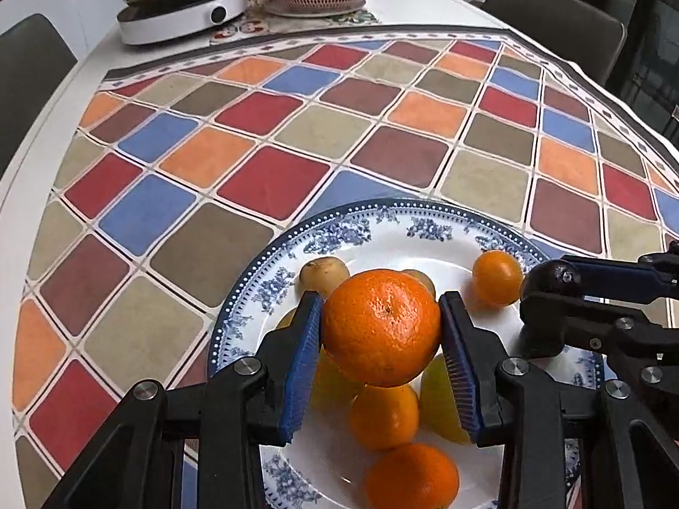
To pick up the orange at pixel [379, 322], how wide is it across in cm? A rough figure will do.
4
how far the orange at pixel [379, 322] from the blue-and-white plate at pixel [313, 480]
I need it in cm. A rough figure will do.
10
